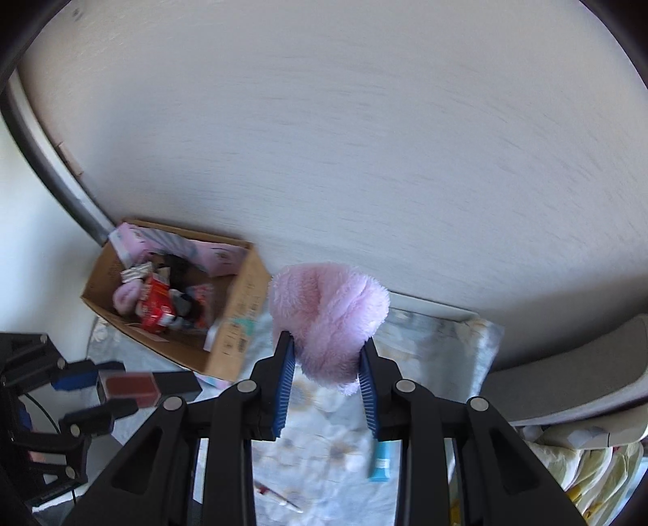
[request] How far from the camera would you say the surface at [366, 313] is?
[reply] About 10.8 cm
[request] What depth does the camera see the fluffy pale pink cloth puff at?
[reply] About 10.8 cm
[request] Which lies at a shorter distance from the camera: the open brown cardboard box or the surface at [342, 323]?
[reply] The surface at [342, 323]
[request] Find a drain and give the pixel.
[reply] No drain in view, so I can't say.
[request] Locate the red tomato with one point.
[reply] I don't see any red tomato in this image.
